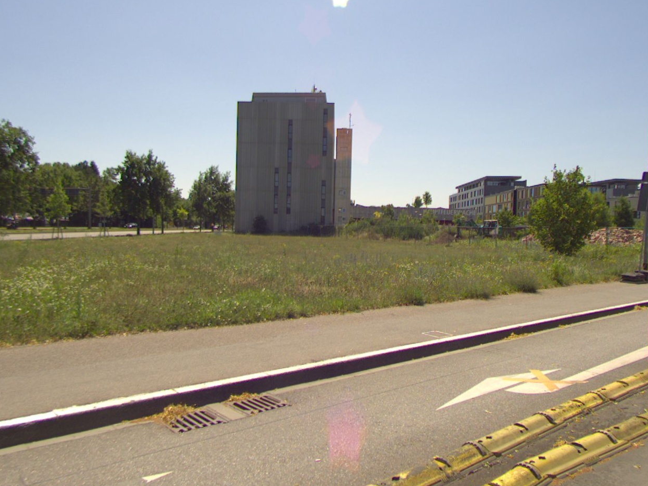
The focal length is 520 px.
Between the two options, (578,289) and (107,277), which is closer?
(107,277)

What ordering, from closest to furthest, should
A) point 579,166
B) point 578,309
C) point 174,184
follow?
point 578,309 < point 579,166 < point 174,184

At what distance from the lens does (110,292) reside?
903cm

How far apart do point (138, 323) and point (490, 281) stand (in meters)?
7.99

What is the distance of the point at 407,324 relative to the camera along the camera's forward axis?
8136 mm

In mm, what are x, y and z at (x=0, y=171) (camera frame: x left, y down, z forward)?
(22326, -4710, 35151)

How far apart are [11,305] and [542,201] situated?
1173 inches

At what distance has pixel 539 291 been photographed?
42.6 feet

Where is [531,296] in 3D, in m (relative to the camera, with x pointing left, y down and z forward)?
(-4.72, 1.18, 12.01)

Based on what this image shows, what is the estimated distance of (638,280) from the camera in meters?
16.6

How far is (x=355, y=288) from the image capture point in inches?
425

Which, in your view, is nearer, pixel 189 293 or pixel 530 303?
pixel 189 293

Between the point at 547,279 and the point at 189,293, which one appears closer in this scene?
the point at 189,293

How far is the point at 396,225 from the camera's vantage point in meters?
75.5

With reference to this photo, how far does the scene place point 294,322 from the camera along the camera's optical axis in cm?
786

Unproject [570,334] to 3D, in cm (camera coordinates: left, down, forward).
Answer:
(-391, 139, 835)

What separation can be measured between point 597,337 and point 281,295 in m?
5.05

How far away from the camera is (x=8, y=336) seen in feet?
19.9

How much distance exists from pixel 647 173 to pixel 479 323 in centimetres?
1257

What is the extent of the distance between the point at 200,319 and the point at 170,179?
2835 inches

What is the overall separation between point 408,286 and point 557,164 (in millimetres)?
24376

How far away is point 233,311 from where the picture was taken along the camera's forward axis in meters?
7.78

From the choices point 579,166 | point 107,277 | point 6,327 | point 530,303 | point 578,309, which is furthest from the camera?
point 579,166
